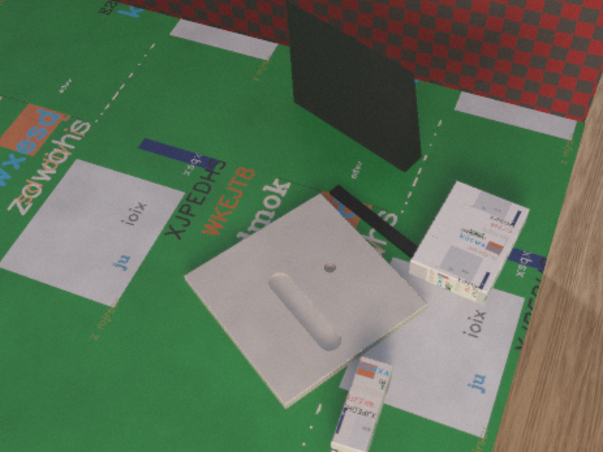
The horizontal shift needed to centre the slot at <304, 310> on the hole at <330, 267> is 4.4 cm.
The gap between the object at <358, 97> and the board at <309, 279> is 7.0 cm.
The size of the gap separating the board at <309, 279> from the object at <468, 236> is 1.0 cm.
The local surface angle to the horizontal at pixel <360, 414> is 0 degrees.
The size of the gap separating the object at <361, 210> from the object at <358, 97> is 5.0 cm.
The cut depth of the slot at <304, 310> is 0.4 cm.
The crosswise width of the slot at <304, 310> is 1.8 cm.
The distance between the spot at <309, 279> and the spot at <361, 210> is 8.4 cm.
